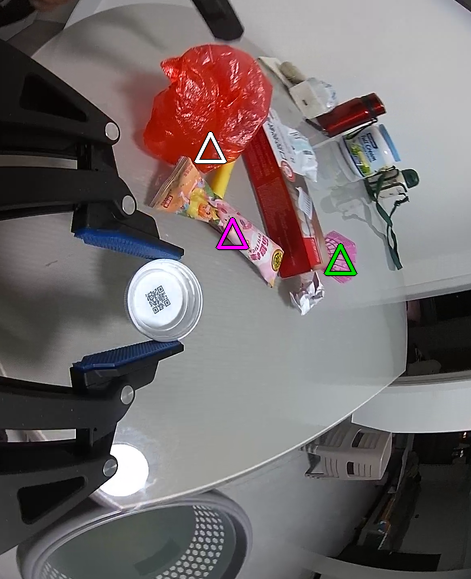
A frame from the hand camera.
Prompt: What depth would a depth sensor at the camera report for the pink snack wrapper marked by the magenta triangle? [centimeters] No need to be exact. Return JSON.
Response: {"estimate_cm": 17}

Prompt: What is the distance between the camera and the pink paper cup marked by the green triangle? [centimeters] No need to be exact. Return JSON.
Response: {"estimate_cm": 30}

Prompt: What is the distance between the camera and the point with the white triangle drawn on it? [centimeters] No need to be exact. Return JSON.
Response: {"estimate_cm": 16}

